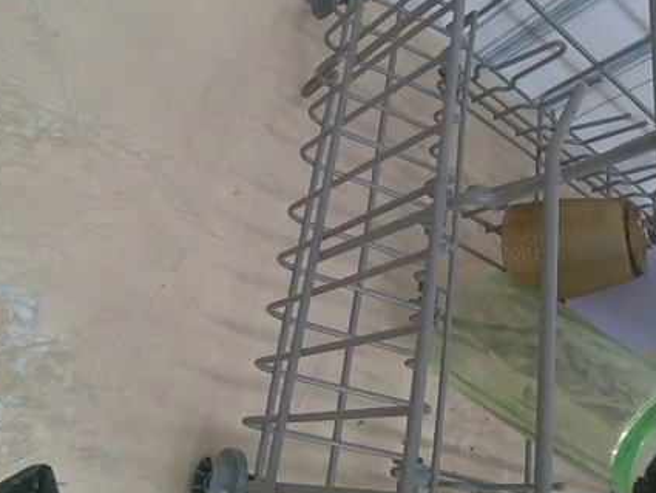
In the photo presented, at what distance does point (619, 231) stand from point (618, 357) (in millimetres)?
99

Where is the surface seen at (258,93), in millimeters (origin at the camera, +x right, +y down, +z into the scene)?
(-45, -98, 396)

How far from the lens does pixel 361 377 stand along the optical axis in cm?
37.9

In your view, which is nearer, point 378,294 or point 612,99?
point 378,294

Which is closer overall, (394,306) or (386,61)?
(394,306)

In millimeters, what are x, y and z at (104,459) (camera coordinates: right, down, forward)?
(-105, 100, 278)

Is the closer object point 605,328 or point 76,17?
point 76,17

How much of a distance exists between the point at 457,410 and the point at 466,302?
10.2 centimetres

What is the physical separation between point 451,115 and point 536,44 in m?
0.40

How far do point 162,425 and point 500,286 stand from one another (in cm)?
21.2

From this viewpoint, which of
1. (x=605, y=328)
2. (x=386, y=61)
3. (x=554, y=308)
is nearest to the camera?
(x=554, y=308)

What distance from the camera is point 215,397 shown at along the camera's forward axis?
12.58 inches

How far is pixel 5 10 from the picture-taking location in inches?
12.28

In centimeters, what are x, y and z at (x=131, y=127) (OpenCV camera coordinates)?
(-10.7, -6.5, 33.5)

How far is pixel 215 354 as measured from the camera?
1.072ft

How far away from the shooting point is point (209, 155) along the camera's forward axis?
1.182 ft

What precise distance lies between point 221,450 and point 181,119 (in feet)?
0.62

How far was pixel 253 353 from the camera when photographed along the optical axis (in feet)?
1.12

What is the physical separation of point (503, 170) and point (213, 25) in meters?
0.28

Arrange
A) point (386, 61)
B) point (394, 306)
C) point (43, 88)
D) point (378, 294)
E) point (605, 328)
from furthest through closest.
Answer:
point (386, 61) → point (605, 328) → point (394, 306) → point (378, 294) → point (43, 88)

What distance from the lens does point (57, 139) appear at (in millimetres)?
309

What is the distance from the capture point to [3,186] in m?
0.29

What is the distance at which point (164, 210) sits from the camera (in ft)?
1.09
